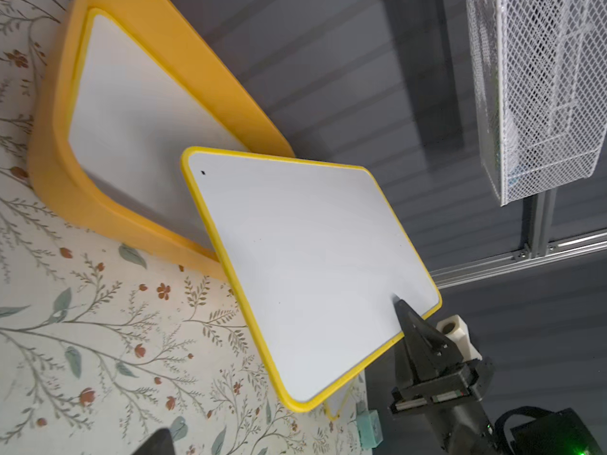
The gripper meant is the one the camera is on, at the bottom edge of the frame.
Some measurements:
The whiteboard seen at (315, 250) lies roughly 8.2 inches from the fingertips.
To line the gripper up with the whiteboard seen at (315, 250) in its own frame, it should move 0.2 inches right and 1.5 inches down.
